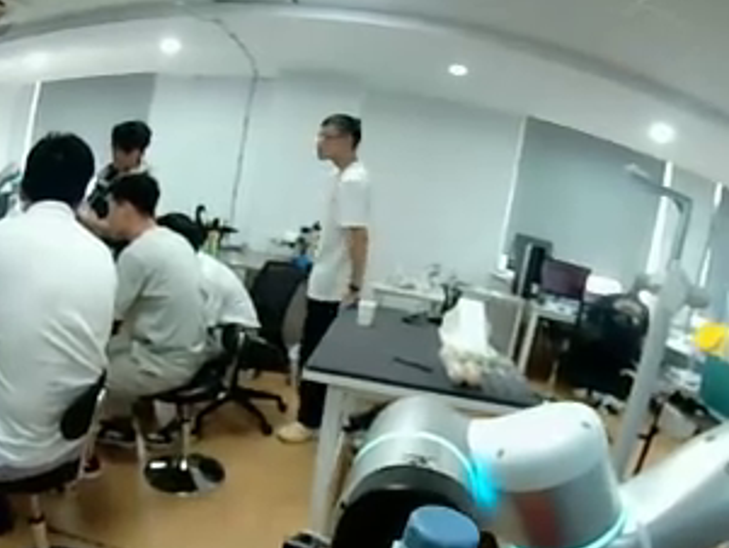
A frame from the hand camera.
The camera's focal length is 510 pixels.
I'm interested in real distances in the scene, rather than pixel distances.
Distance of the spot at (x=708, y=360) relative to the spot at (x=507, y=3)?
Approx. 2.26 m

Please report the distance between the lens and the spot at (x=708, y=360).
Approx. 2.02 m

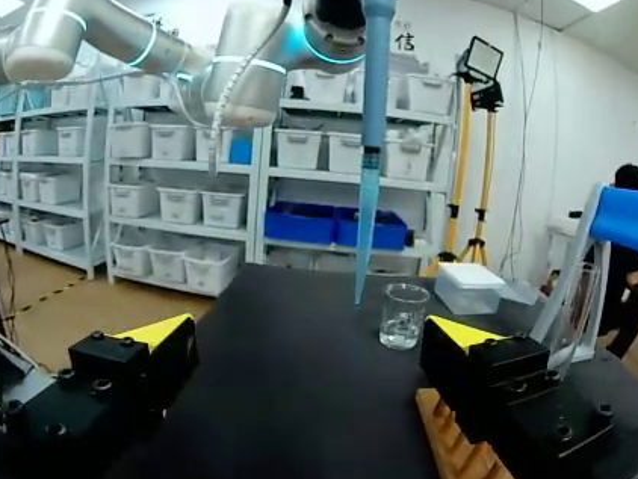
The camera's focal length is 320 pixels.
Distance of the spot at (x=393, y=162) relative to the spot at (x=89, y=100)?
Approx. 2.23 m

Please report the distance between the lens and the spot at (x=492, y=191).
Approx. 2.31 m

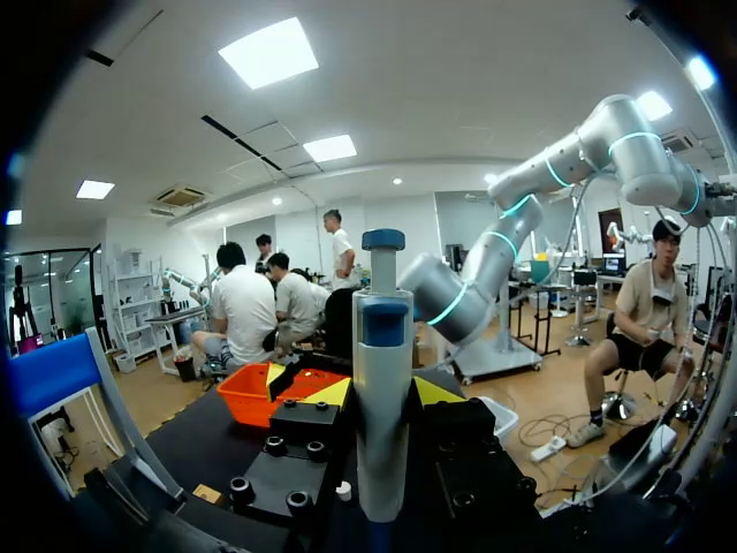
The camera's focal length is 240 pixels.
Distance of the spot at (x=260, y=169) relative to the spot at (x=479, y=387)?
Approx. 3.79 m

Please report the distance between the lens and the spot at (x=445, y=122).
Approx. 2.32 m

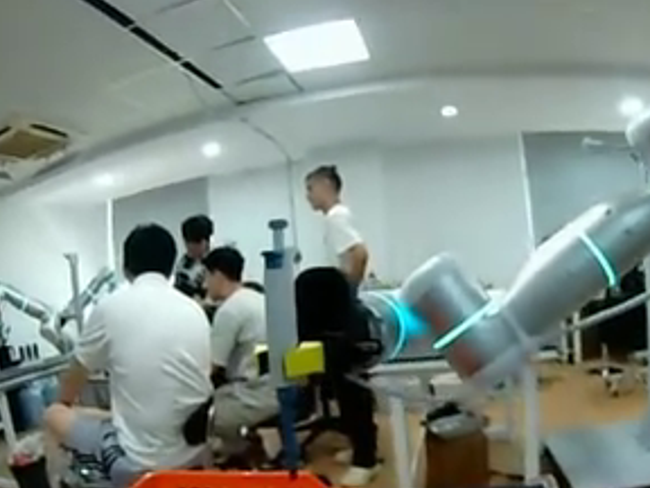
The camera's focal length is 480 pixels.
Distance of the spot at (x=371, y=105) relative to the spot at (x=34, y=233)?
Approx. 4.18 m

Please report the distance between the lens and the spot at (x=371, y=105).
Approx. 4.07 m

